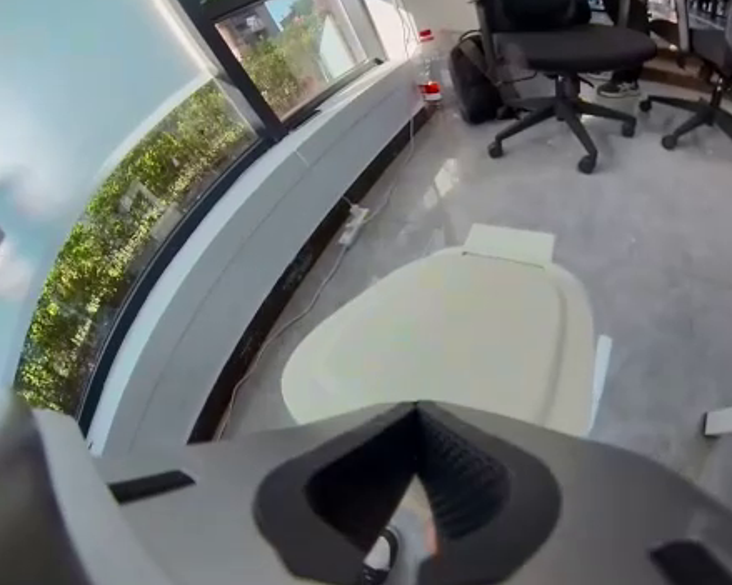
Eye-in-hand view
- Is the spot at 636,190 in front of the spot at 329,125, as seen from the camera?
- Yes
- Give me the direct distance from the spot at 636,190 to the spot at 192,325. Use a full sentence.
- In the real scene, the spot at 636,190 and the spot at 192,325 are separated by 1.517m, point to point.
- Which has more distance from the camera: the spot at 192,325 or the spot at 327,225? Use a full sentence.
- Between the spot at 327,225 and the spot at 192,325, the object deeper in the scene is the spot at 327,225.
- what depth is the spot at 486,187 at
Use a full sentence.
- In camera coordinates, the spot at 486,187 has a depth of 0.800m.
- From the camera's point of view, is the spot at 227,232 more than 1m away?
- No
